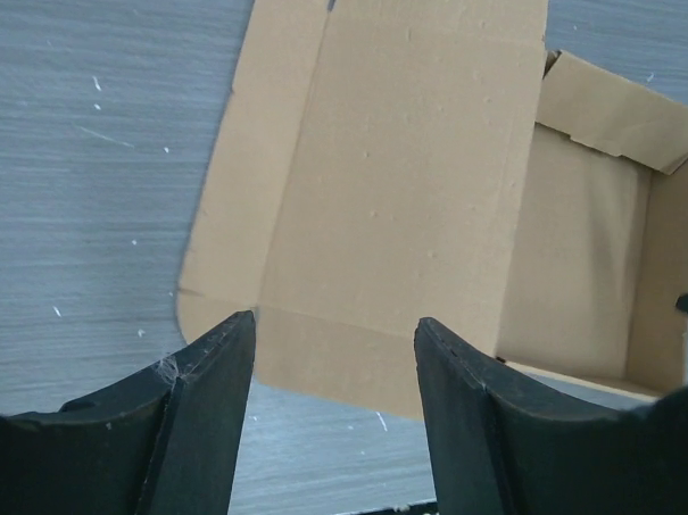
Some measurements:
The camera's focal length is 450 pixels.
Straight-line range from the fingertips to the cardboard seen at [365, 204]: 0.22m.
